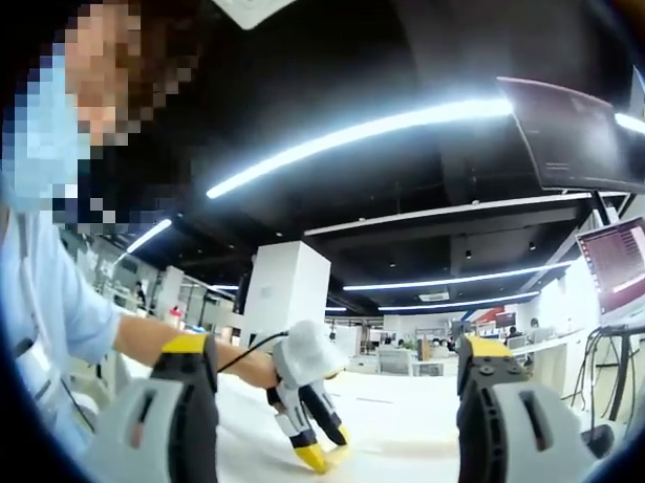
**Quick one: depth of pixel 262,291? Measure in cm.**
About 373 centimetres.

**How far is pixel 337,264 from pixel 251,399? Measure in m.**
Around 4.56 metres.

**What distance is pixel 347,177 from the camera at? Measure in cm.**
Its depth is about 286 centimetres.

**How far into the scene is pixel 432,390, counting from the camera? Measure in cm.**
63 centimetres, roughly.

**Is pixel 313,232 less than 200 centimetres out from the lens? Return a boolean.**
false

